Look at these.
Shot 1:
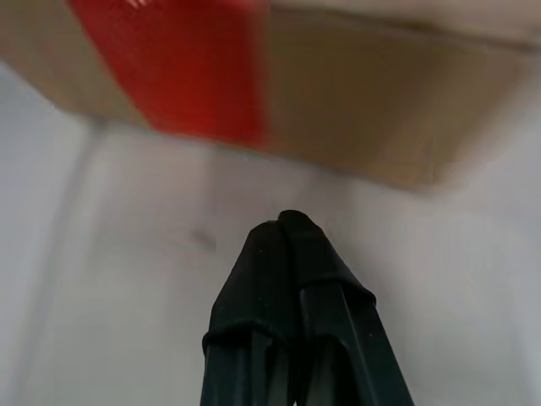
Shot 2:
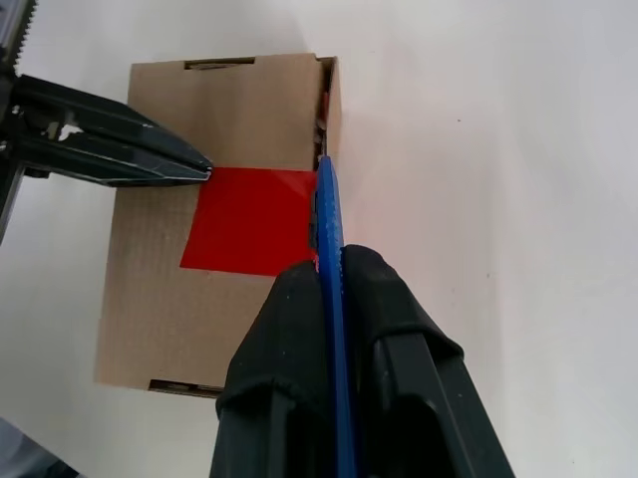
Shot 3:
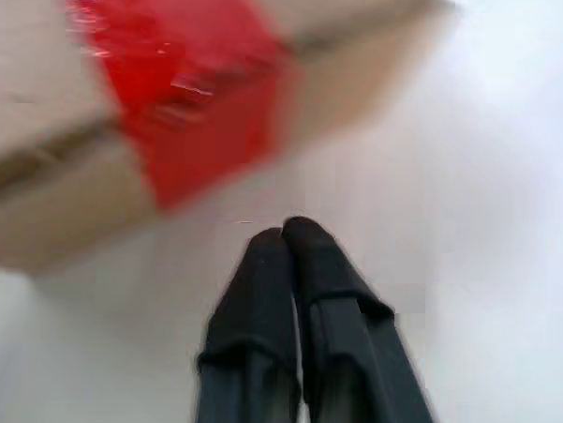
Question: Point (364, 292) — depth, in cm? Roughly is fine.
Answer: approximately 7 cm

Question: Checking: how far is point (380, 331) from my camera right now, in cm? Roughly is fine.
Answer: approximately 6 cm

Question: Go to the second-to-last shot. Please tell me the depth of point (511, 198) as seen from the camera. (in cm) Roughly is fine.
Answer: approximately 21 cm

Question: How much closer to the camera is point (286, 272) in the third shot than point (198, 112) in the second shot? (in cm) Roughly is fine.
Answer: 8 cm

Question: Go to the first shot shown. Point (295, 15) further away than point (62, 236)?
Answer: no

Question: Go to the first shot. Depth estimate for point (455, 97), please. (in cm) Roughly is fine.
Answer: approximately 7 cm

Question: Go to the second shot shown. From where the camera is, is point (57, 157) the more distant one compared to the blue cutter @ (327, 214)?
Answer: yes

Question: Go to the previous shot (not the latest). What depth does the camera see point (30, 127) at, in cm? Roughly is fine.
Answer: approximately 13 cm

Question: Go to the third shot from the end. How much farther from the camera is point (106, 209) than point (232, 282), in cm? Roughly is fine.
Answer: approximately 6 cm

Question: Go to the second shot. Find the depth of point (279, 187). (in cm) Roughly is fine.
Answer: approximately 14 cm

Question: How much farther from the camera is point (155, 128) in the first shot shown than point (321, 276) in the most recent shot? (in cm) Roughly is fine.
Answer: 6 cm

